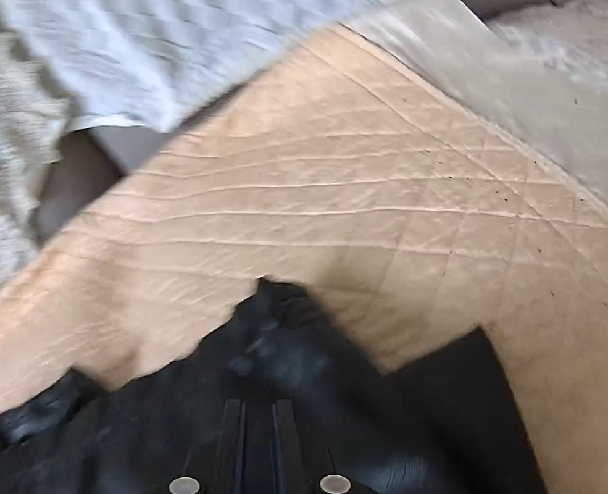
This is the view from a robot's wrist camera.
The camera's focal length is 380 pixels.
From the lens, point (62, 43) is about 13.8 inches away.
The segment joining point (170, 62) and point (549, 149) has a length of 14.3 inches.
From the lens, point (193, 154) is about 15.9 inches away.
